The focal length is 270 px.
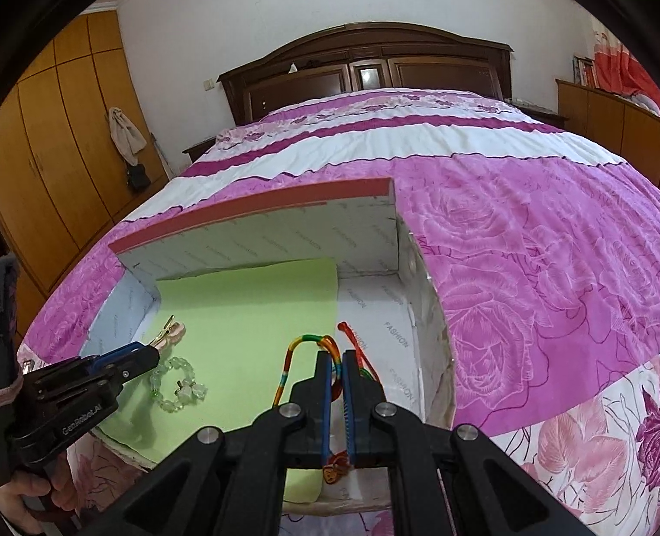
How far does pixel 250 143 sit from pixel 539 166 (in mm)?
975

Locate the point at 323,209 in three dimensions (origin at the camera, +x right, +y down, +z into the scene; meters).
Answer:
(-0.004, -0.037, 0.164)

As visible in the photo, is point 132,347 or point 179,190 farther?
point 179,190

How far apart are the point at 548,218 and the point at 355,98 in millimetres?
1274

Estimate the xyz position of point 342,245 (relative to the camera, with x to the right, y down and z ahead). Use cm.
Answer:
(0.9, -1.6, 18.6)

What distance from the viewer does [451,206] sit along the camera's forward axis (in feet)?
0.825

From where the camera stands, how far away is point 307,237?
0.185 meters

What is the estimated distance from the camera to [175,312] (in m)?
0.229

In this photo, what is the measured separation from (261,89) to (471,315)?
1918 mm

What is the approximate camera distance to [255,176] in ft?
1.521

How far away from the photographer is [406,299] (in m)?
0.180

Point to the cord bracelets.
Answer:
[308, 350]

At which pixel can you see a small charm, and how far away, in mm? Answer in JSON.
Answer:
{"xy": [331, 472], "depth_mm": 105}

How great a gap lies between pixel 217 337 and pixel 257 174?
365 mm

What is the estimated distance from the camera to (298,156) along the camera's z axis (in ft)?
1.684

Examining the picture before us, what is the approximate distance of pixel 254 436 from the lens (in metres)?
0.061

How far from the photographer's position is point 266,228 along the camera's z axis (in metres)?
0.182

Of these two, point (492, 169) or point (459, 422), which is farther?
point (492, 169)

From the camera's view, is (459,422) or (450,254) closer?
(459,422)
